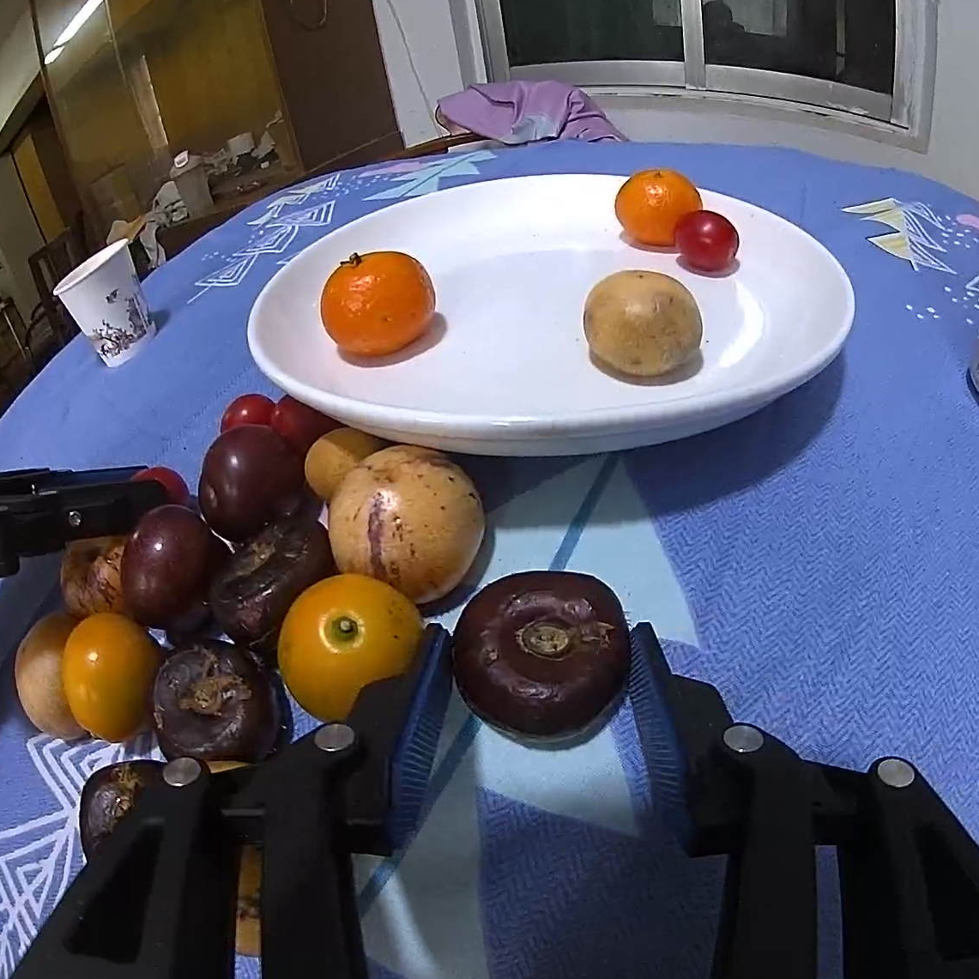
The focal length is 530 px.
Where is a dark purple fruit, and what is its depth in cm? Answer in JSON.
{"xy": [540, 646], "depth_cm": 11.1}
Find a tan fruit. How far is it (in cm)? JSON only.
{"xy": [340, 449], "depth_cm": 15.5}
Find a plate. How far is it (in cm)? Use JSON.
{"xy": [502, 375], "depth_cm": 18.9}
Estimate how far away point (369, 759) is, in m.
0.072
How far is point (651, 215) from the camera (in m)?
0.242
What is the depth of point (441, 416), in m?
0.125
